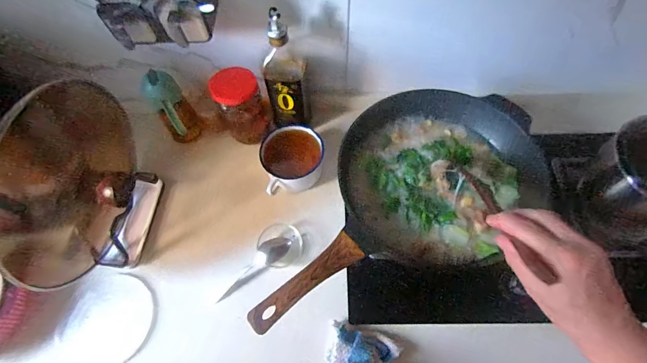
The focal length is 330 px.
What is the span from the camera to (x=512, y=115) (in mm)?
617

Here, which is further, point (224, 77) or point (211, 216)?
point (211, 216)

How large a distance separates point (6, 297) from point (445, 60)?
0.996 metres

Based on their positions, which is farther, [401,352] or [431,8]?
[431,8]

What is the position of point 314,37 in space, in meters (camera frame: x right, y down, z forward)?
(-0.018, -0.286, 0.665)

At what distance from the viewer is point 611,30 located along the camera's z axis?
2.155 feet

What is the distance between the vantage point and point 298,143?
0.714 meters

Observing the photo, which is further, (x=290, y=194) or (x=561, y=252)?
(x=290, y=194)

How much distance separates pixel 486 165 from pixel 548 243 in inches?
13.78

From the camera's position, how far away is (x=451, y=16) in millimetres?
721

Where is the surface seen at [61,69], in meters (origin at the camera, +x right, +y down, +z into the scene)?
(-0.470, -0.201, 0.599)

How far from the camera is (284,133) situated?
70.2cm

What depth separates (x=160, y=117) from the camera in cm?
73.6

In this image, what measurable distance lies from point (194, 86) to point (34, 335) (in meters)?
0.589

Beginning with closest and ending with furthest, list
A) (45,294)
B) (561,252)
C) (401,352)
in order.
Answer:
(561,252) → (401,352) → (45,294)

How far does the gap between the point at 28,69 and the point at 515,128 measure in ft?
2.763

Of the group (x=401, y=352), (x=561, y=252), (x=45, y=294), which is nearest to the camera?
(x=561, y=252)

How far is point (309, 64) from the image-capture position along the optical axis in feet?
2.294

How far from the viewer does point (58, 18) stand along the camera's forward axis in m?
0.594

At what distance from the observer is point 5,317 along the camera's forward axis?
1.956 feet

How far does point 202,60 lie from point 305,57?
242 millimetres

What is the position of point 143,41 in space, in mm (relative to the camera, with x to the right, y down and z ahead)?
(-297, -232, 553)

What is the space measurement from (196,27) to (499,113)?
1.834 feet
